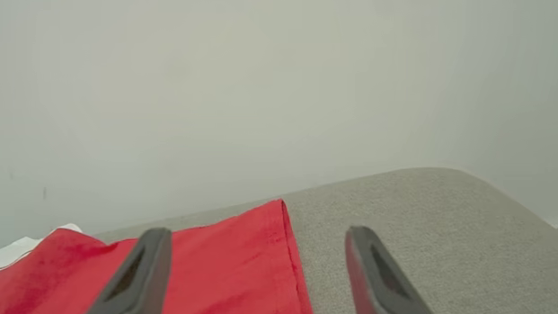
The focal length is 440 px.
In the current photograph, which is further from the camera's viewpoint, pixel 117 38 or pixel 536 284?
pixel 117 38

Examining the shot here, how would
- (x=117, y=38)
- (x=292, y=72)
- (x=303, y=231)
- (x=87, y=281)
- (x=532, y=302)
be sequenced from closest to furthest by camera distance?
(x=532, y=302) < (x=87, y=281) < (x=303, y=231) < (x=117, y=38) < (x=292, y=72)

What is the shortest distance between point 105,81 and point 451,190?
0.437m

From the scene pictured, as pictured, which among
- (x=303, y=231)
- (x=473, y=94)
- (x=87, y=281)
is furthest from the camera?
(x=473, y=94)

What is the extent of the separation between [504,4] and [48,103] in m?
0.633

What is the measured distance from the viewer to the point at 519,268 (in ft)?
1.114

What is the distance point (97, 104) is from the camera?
1.891ft

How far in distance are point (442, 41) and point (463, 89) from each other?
3.27 inches

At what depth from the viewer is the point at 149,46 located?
22.25 inches

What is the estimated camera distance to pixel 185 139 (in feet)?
2.016

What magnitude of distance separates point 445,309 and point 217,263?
7.13 inches

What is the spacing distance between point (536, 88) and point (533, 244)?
415 mm

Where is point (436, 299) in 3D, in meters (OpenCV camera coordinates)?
(0.112, 0.102, 0.309)

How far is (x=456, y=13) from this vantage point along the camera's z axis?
628 mm

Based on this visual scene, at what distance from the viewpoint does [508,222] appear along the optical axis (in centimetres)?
40.2

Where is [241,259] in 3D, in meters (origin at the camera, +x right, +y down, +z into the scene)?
(-0.032, 0.087, 0.368)

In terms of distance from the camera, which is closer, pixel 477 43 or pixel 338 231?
pixel 338 231

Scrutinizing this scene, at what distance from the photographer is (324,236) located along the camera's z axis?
39.6cm

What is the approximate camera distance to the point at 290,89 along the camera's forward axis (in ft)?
2.034

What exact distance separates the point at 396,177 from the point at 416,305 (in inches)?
17.51

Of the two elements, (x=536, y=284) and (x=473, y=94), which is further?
(x=473, y=94)

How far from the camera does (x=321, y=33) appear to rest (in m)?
0.602

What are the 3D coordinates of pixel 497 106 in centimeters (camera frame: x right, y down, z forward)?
(33.8, -7.7, 69.5)
